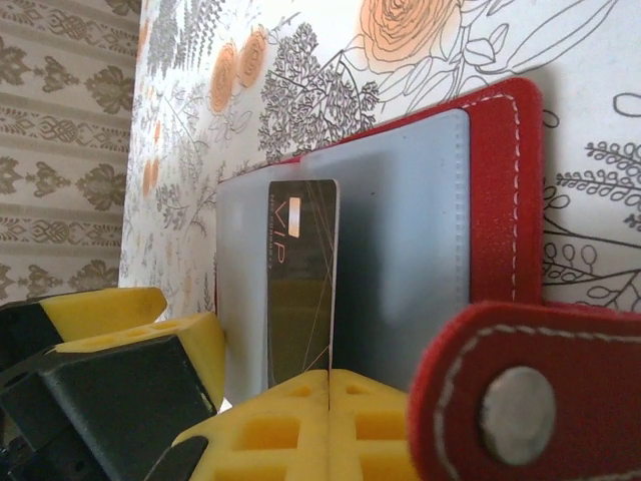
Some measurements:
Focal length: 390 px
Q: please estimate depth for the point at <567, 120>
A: Around 7.0 cm
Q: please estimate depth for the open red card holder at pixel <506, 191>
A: Around 7.1 cm
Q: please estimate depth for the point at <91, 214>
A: Around 56.6 cm
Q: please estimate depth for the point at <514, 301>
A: Around 7.0 cm
